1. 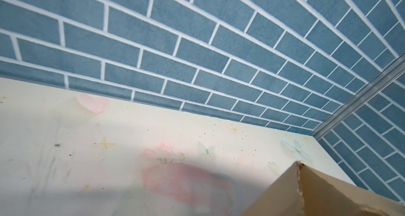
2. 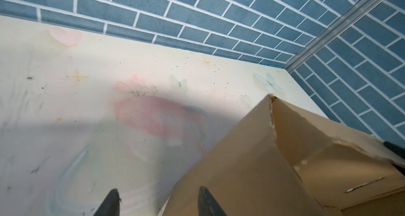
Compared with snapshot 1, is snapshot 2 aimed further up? No.
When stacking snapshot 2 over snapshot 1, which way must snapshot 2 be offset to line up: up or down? Down.
